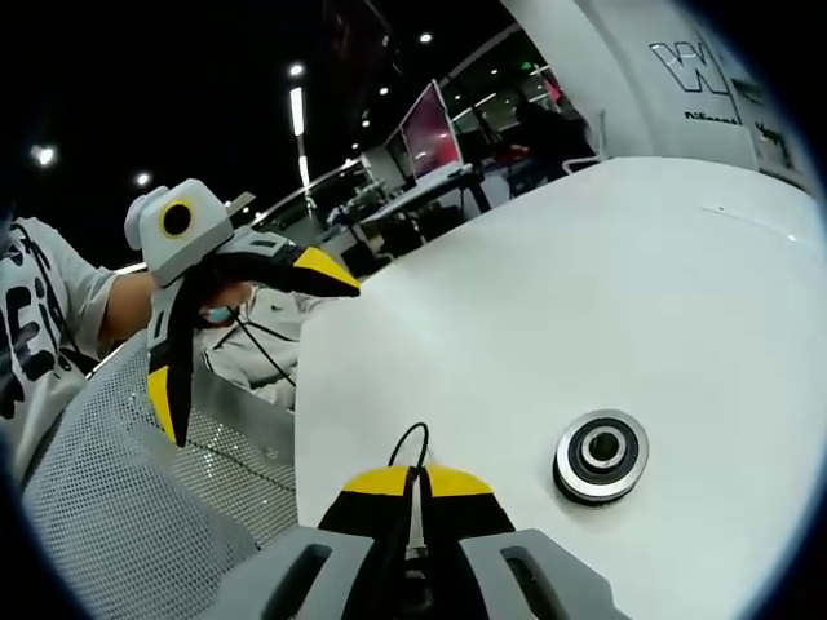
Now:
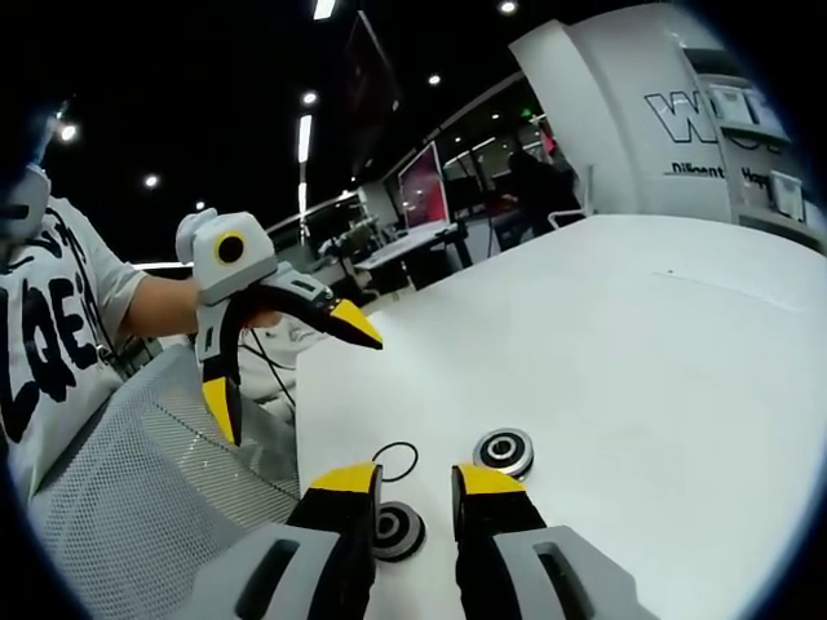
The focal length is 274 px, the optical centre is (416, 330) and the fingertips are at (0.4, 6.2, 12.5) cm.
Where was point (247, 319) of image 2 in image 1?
[211, 296]
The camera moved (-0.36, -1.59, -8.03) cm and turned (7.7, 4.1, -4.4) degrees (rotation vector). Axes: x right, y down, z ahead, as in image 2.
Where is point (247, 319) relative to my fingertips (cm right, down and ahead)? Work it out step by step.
Match in image 1: (211, 296)
Lens distortion: too large to triangulate
Depth by eye: about 22.6 cm
Right of the camera: about -16.1 cm
Down from the camera: about -1.0 cm
Offset = (right, down, depth) - fingertips = (-16.1, -1.0, 22.6) - (0.4, 6.2, 12.5) = (-16.5, -7.2, 10.1) cm
Would the fingertips close on that exact spot? no
